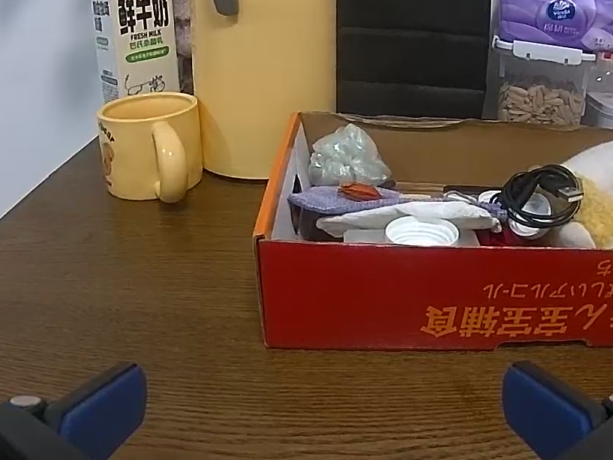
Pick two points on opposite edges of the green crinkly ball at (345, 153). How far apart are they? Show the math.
Physical size: about 5.6 cm
Edge pixels: (310, 153), (380, 154)
Size in the image = sqrt((380 - 310)^2 + (154 - 153)^2) = 70 px
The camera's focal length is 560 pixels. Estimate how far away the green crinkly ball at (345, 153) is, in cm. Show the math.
Depth = focal length * physical size / size in the image = 560 * 5.6 / 70 = 44.8 cm
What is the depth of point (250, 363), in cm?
30.2
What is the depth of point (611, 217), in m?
0.305
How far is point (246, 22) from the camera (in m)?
0.454
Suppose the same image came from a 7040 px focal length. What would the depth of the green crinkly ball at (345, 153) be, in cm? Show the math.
Depth = focal length * physical size / size in the image = 7040 * 5.6 / 70 = 563.2 cm
